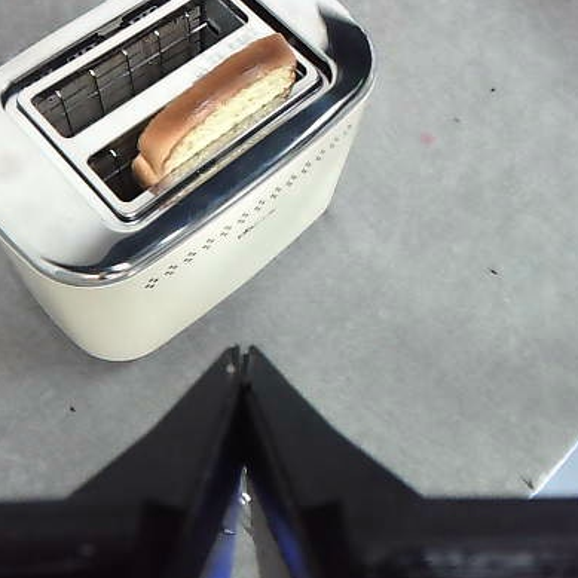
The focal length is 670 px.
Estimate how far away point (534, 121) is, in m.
0.620
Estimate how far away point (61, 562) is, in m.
0.052
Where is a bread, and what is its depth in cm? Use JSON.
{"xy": [257, 75], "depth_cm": 36.2}
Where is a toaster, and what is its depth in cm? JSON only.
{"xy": [127, 262], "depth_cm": 34.6}
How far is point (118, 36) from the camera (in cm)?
41.0
